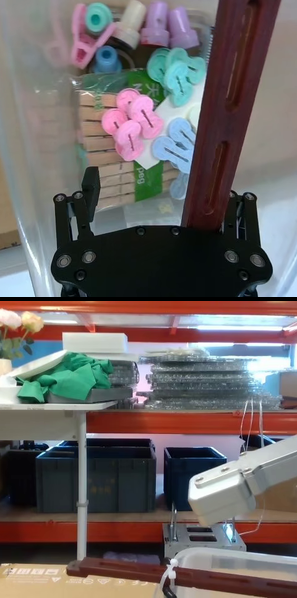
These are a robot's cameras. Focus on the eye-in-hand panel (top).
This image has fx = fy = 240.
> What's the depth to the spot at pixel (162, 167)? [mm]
277 mm
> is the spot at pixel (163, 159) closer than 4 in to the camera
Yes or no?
no
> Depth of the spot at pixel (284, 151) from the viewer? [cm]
36.0 cm
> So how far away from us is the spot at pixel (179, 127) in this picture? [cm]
25.3 cm
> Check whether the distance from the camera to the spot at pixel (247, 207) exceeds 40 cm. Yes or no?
no
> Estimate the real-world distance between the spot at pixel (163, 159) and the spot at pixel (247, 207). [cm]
12.3 cm
